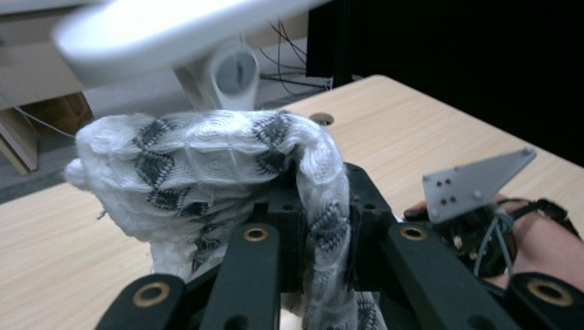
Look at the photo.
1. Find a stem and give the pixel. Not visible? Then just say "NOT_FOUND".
NOT_FOUND
2. I want to know how far the cloth at (208, 171) is from the camera. In mm, please. Just the number. Not visible? Then just say "NOT_FOUND".
86
